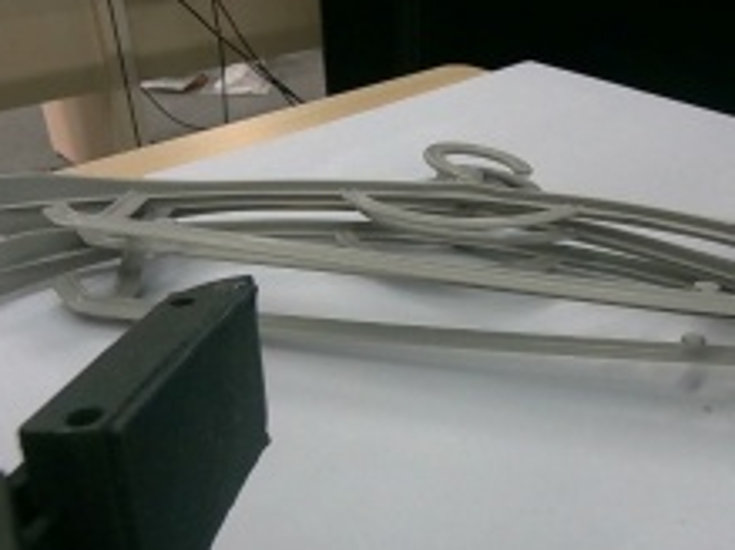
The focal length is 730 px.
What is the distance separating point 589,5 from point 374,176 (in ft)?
2.76

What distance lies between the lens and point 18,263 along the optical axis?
0.35m

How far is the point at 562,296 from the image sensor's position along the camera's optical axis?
0.916 ft

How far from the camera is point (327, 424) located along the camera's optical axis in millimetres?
281

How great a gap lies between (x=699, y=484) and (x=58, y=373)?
252mm

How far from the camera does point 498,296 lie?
0.35 metres

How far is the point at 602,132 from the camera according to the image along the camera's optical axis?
1.730 ft

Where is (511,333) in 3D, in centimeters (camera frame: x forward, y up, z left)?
(29.8, -2.4, -6.0)

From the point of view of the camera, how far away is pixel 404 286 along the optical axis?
359mm

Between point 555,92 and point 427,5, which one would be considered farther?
point 427,5

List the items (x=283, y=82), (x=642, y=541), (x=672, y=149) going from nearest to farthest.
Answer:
(x=642, y=541) < (x=672, y=149) < (x=283, y=82)

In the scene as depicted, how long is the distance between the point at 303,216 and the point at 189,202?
0.06 meters

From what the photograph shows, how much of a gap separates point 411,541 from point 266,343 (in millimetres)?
122

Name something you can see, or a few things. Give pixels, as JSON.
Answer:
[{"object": "hangers", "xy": [441, 239]}]

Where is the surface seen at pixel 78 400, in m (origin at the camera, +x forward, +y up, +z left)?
(0.073, -0.012, 0.027)

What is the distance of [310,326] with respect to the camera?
321 millimetres

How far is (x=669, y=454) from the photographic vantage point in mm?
258

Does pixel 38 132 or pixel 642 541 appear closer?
pixel 642 541
